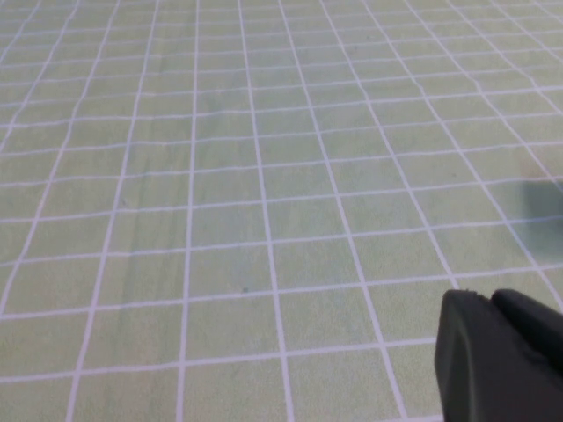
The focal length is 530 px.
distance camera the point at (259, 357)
254mm
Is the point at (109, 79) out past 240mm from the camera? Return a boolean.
true
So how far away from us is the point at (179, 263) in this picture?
306mm
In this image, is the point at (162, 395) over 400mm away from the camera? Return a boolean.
false
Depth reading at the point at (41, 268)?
307mm
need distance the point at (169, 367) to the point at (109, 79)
332mm
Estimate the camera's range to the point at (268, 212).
339mm
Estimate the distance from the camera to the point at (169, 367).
252mm
